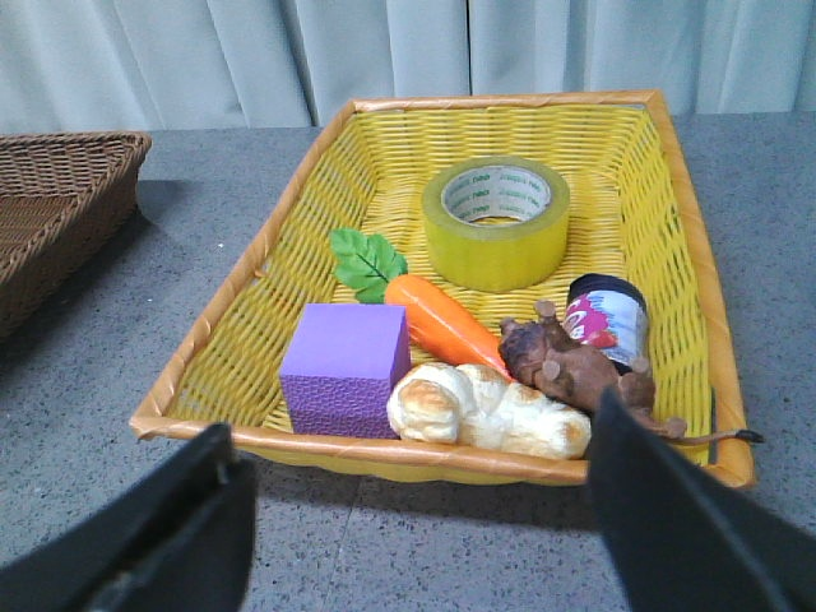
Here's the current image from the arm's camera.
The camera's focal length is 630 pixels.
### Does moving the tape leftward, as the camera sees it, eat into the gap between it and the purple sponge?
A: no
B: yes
B

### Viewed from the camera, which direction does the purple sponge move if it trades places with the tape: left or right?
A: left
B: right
B

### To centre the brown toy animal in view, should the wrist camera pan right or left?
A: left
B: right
B

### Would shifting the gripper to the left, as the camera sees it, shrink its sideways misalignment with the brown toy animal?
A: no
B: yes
A

